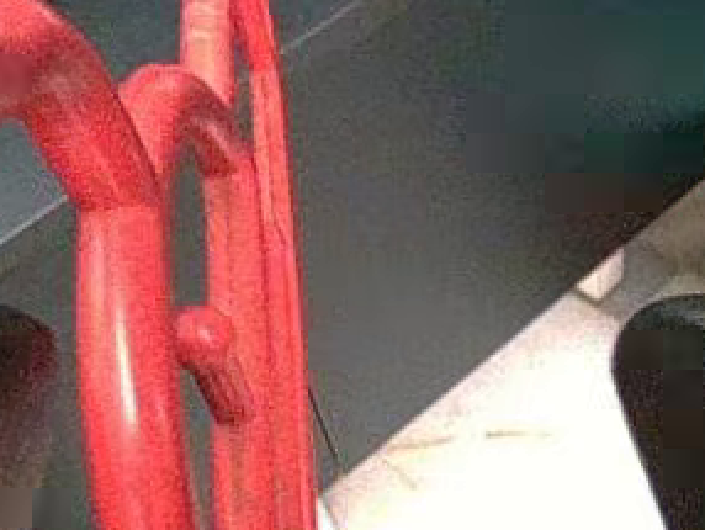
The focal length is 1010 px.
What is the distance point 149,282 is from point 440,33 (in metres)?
0.453

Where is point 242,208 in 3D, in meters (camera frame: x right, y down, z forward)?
(-0.018, -0.009, 0.159)

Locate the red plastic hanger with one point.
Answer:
(198, 516)

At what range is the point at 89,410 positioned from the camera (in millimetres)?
75

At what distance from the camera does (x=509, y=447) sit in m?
0.945

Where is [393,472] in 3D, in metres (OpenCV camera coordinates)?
(0.036, 0.195, 0.950)

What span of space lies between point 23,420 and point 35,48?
0.037 meters

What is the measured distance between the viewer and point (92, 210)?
0.267 ft

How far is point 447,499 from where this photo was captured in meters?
0.921

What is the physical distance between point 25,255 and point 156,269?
0.363m

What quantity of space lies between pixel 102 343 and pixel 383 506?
87.9 centimetres

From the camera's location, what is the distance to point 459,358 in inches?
28.29

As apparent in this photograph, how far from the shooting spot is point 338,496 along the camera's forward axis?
942 millimetres

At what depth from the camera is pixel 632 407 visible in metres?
0.105

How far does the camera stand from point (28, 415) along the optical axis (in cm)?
9.2
